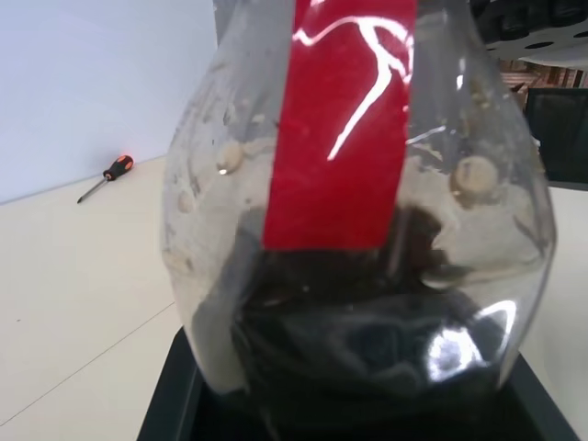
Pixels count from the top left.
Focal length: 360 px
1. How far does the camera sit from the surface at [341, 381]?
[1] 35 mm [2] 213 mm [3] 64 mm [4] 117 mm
3
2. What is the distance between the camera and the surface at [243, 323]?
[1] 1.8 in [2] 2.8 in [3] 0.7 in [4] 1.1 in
2
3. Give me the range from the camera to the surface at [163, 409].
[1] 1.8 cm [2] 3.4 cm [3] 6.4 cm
3
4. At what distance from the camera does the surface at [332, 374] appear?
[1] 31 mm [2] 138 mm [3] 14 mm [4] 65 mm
4
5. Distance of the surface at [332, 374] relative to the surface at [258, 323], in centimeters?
1.6 cm
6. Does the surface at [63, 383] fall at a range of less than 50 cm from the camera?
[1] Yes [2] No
1
